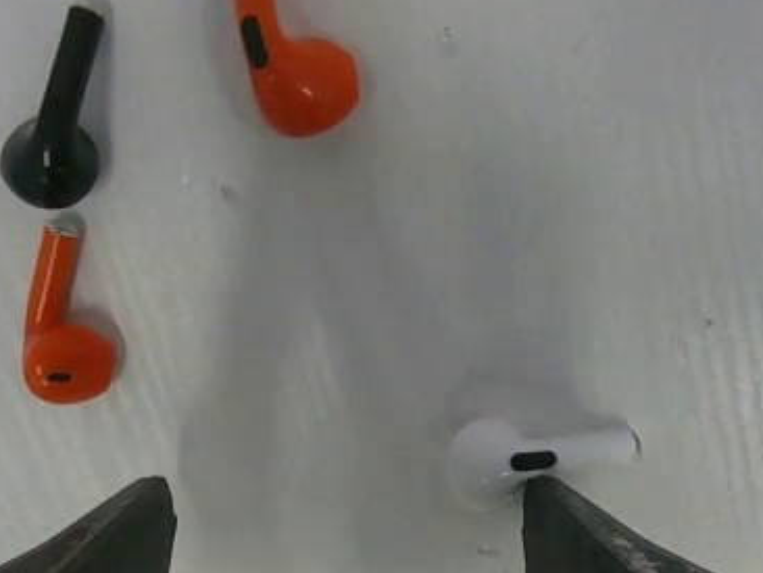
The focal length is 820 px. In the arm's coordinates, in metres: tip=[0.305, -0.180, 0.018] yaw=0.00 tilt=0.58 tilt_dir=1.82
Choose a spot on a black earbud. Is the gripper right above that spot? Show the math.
Black earbud: at (57, 117)
Spot straight below the gripper: (349, 480)
Error right in the image ≈ -0.045 m
Error up in the image ≈ 0.066 m
Image right, in the arm's axes = (cos(yaw), sin(yaw)) = (cos(0.00), sin(0.00)) = (1.000, 0.000)
Image up, in the arm's axes = (-sin(yaw), cos(yaw)) = (0.000, 1.000)
Move = error right * image right + error up * image up = -0.045 * (1.000, 0.000) + 0.066 * (0.000, 1.000) = (-0.045, 0.066) m
New position = tip + move = (0.305, -0.180) + (-0.045, 0.066) = (0.260, -0.114) m
Distance to move = sqrt((-0.045)^2 + 0.066^2) = 0.080 m
Lined up (within 0.02 m)? 0.080 >= 0.02, so no
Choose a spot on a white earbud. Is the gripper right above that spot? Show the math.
White earbud: at (528, 455)
Spot straight below the gripper: (349, 480)
Error right in the image ≈ 0.033 m
Error up in the image ≈ 0.007 m
Image right, in the arm's axes = (cos(yaw), sin(yaw)) = (cos(0.00), sin(0.00)) = (1.000, 0.000)
Image up, in the arm's axes = (-sin(yaw), cos(yaw)) = (0.000, 1.000)
Move = error right * image right + error up * image up = 0.033 * (1.000, 0.000) + 0.007 * (0.000, 1.000) = (0.033, 0.007) m
New position = tip + move = (0.305, -0.180) + (0.033, 0.007) = (0.338, -0.173) m
Distance to move = sqrt(0.033^2 + 0.007^2) = 0.034 m
Lined up (within 0.02 m)? 0.034 >= 0.02, so no
